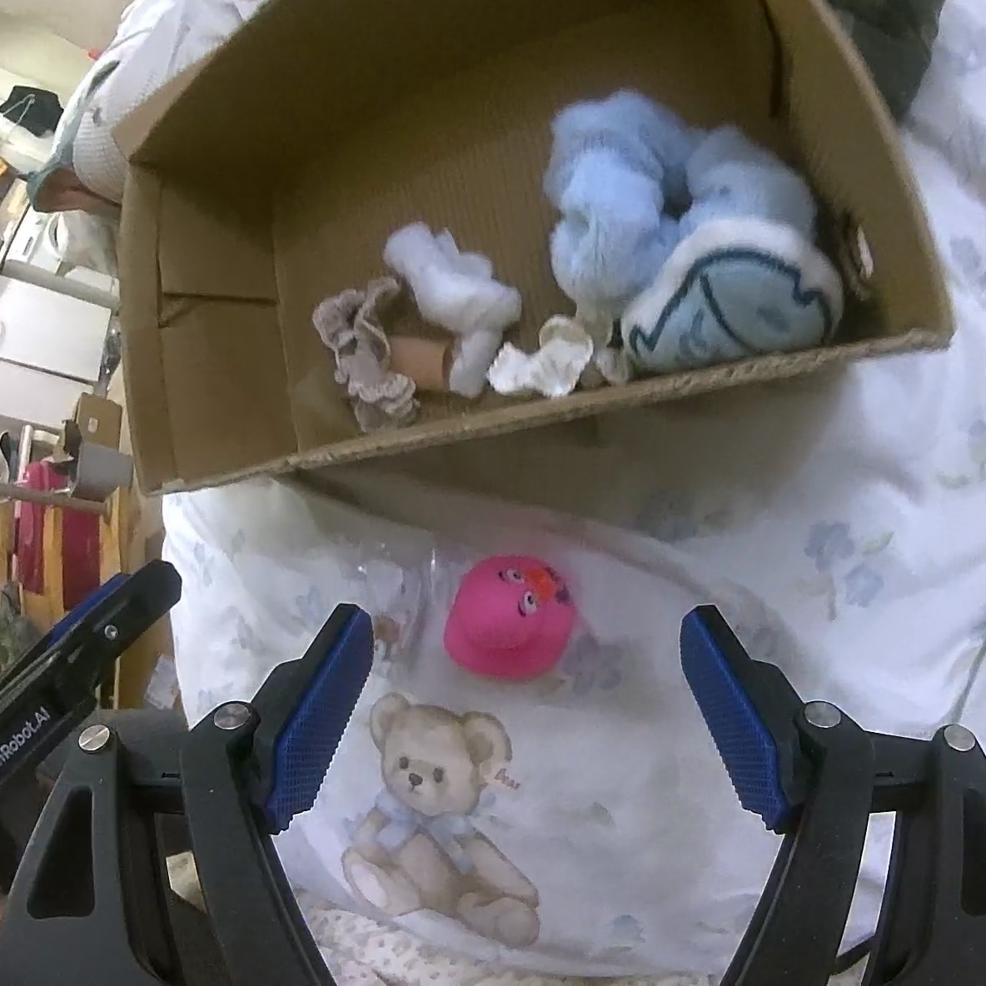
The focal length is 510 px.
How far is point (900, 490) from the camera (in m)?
0.137
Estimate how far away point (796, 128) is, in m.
0.119
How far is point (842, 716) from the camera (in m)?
0.070
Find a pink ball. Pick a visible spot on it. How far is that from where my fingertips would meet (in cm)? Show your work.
Where the fingertips would meet: pixel (535, 621), depth ≈ 12.9 cm
Pink ball: pixel (514, 615), depth ≈ 15.7 cm
Ahead = object depth - fingertip depth = 15.7 - 12.9 = 2.8 cm
Right of the fingertips ≈ -0.6 cm
Down from the fingertips ≈ 0.6 cm
Straight-line distance = √(ahead² + right² + down²) = √(2.8² + (-0.6)² + 0.6²) = 2.9 cm
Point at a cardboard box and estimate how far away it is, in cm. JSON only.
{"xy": [398, 89], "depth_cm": 19.8}
